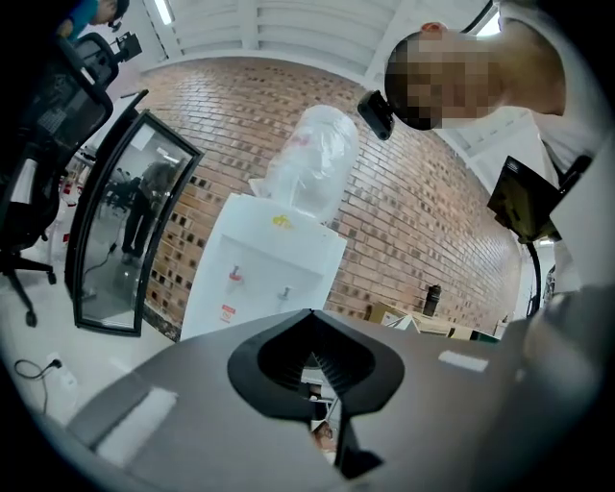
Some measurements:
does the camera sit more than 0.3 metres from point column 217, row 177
yes
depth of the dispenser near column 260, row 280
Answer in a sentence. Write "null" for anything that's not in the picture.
The estimated depth of the dispenser near column 260, row 280 from the camera is 0.288 metres.
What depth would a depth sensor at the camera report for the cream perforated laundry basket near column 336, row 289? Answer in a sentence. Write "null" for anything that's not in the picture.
null
